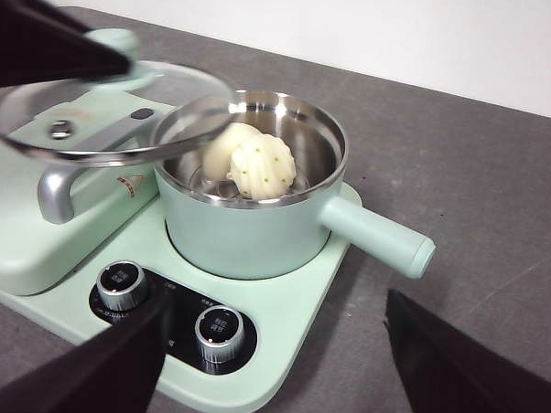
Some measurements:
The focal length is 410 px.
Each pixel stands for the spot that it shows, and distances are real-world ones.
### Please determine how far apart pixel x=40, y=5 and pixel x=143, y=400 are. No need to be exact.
About 22 cm.

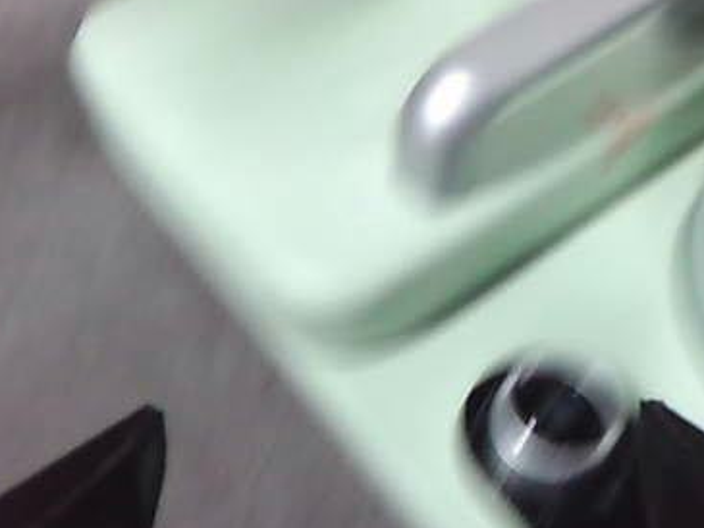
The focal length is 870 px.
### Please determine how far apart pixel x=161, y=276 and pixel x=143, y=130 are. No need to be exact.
About 9 cm.

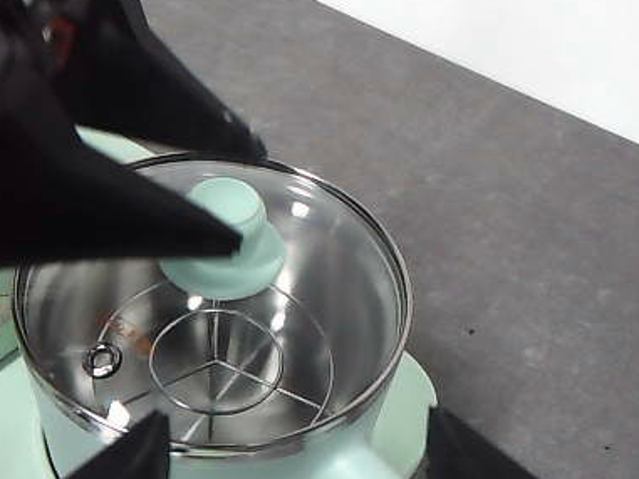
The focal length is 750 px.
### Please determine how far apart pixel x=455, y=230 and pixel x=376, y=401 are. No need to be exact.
About 30 cm.

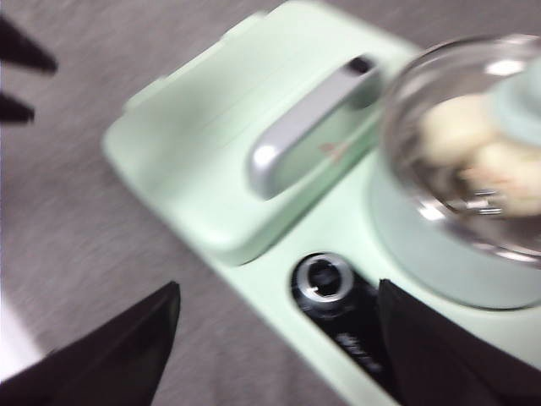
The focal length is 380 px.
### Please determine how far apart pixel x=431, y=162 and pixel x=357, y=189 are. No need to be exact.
About 6 cm.

